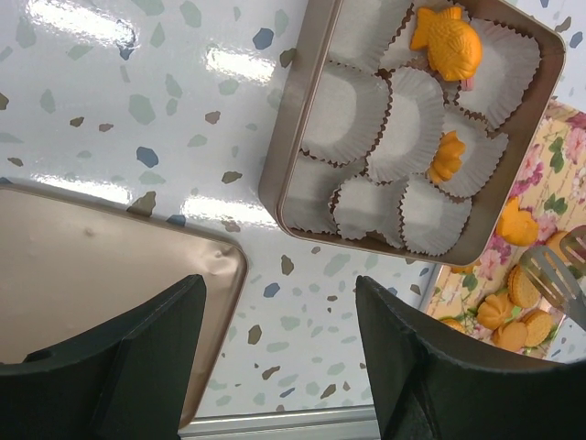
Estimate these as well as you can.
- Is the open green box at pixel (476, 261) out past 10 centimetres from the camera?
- I don't see an open green box.
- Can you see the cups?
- Yes
